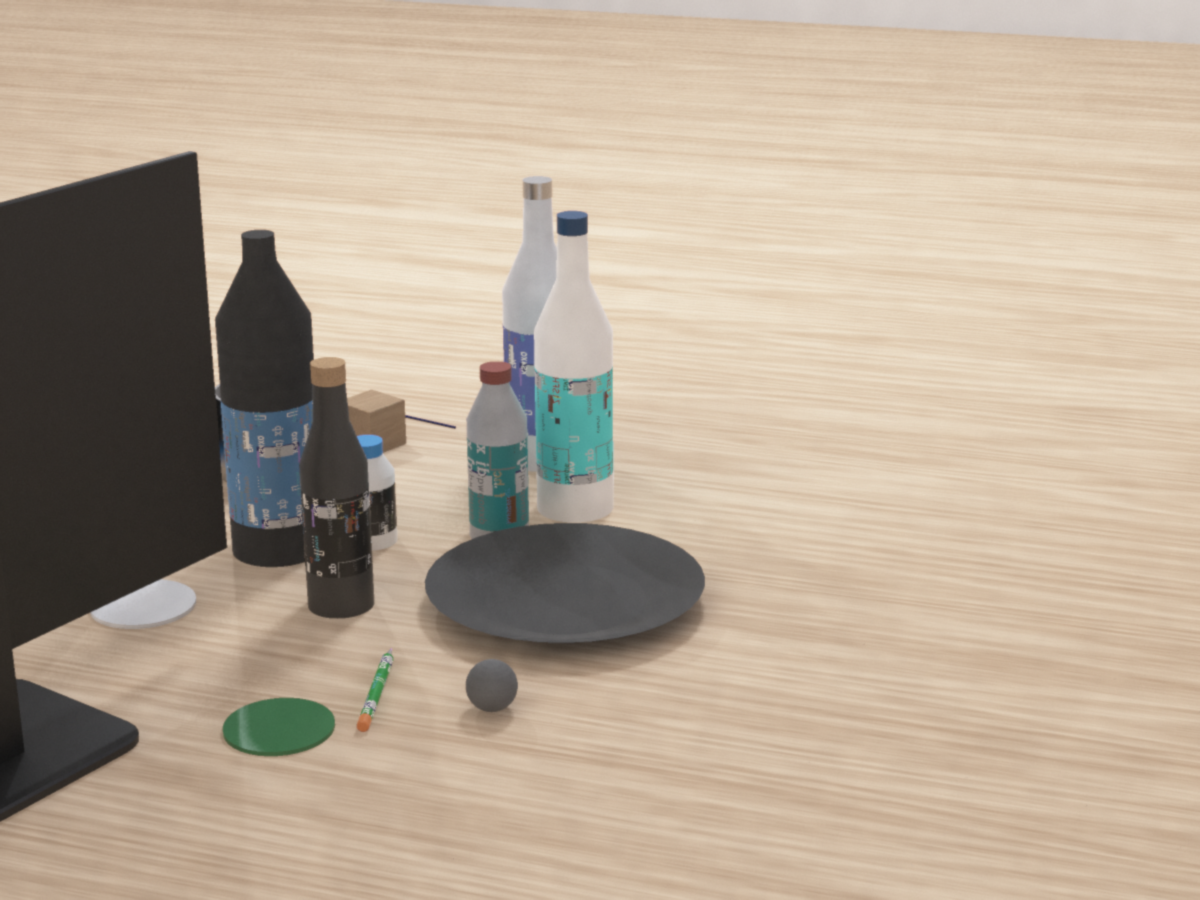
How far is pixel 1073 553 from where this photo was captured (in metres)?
2.025

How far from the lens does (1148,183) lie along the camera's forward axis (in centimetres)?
329.6

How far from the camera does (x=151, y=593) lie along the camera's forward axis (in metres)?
1.945

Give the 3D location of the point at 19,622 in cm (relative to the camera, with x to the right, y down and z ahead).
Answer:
(-45.3, 13.5, 166.9)

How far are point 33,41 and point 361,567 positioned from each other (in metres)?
2.849

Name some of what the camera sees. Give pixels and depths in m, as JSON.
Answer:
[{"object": "plate", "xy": [564, 582], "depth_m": 1.962}, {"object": "coaster", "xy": [148, 606], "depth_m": 1.920}]

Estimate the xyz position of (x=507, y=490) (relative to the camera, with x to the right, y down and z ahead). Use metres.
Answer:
(-0.088, 0.038, 2.029)

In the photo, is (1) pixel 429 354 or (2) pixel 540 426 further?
(1) pixel 429 354

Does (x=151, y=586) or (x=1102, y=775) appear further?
(x=151, y=586)

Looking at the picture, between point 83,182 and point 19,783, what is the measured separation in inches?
18.07

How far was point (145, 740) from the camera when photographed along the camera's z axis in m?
1.703

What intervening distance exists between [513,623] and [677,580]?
16.0cm

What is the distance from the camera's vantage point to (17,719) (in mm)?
1653

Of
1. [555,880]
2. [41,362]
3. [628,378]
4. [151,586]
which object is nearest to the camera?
[555,880]

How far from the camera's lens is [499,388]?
2007mm

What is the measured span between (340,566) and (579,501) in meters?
0.298

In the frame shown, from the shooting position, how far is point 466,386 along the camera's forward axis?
8.083 feet

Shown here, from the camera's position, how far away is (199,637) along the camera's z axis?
1.871 metres
